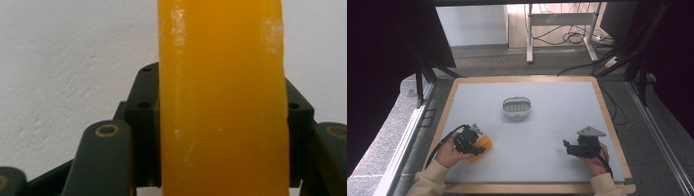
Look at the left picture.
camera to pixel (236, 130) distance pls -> about 7.4 cm
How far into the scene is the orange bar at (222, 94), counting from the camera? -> about 7.4 cm
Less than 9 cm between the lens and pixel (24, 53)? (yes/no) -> no
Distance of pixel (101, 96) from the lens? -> about 14.4 cm
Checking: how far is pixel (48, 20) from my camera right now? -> about 14.7 cm
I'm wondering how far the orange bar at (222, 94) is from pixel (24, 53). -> about 11.5 cm
